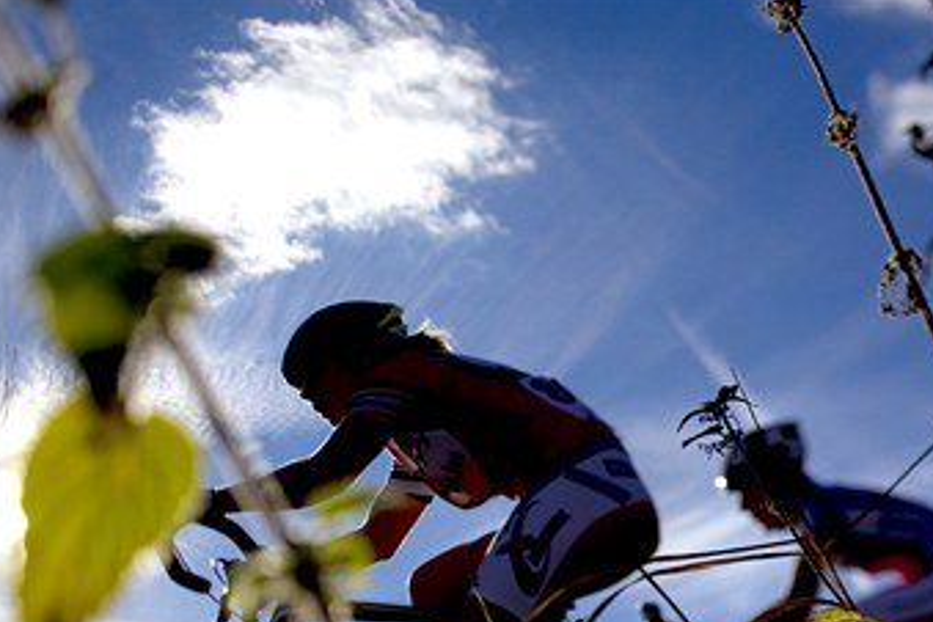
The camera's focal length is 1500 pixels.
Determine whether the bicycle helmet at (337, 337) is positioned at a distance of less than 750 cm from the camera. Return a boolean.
true
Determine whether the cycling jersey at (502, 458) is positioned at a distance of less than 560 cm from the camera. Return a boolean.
true
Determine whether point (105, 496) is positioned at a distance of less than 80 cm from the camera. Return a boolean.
false
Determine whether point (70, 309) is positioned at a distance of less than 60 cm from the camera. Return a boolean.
false
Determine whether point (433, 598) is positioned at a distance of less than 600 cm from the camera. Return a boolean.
true
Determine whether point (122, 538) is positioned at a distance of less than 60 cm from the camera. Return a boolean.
false
